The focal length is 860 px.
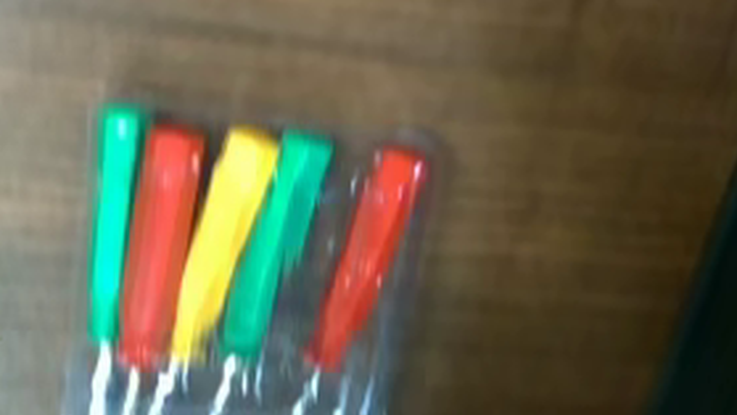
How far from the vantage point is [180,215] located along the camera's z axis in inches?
6.82

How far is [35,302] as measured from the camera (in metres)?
0.187

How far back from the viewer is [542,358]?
21.6cm

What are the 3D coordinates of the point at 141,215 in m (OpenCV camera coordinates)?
(-0.047, 0.002, 0.173)

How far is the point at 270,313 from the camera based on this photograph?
19.0 cm

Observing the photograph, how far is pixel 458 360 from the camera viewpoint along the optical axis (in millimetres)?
212

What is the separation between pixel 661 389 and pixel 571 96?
0.263 ft

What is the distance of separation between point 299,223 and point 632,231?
0.266 feet

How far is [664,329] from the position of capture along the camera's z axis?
0.220m

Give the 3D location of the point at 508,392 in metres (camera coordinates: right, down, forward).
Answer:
(0.034, 0.046, 0.217)

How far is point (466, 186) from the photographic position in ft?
0.654

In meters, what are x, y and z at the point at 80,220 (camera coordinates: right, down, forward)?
(-0.064, 0.003, 0.184)

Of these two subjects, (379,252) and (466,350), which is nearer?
(379,252)

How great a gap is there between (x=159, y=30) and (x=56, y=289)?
0.205 ft

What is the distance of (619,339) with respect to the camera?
21.9cm

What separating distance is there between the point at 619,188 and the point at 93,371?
12.9 centimetres

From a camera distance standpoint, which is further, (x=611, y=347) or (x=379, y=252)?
(x=611, y=347)

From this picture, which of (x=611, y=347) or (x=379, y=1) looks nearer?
(x=379, y=1)

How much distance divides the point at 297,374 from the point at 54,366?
57mm

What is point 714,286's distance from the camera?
214 mm

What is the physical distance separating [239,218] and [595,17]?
8.8cm
